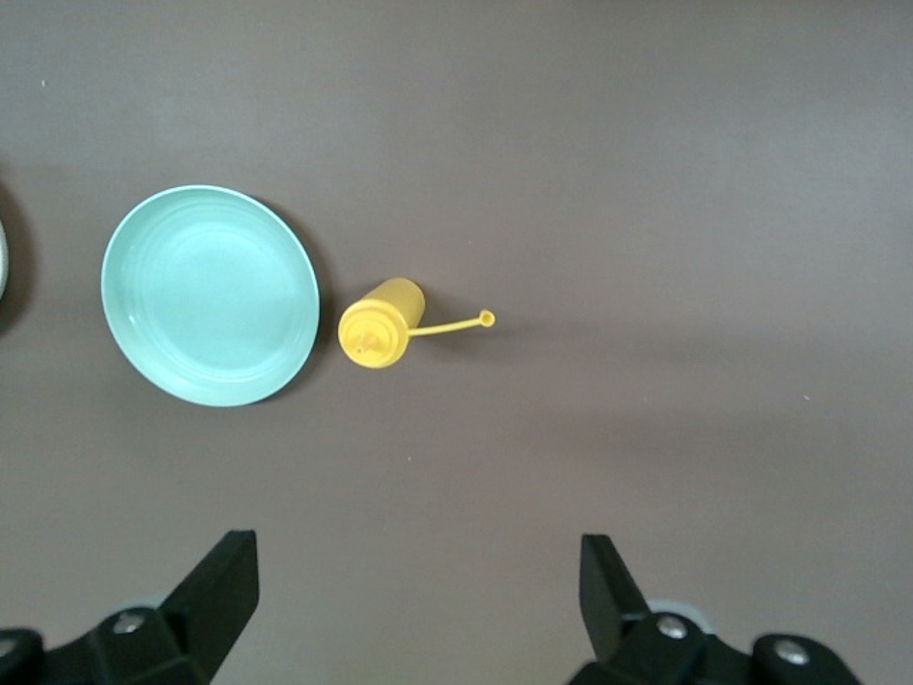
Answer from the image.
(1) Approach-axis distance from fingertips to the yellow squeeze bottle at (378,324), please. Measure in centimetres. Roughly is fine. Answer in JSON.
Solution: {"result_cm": 20}
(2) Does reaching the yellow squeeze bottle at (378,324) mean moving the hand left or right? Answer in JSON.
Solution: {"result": "left"}
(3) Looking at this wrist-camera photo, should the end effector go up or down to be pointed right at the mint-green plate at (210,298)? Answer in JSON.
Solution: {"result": "up"}
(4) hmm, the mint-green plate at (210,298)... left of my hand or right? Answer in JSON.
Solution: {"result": "left"}
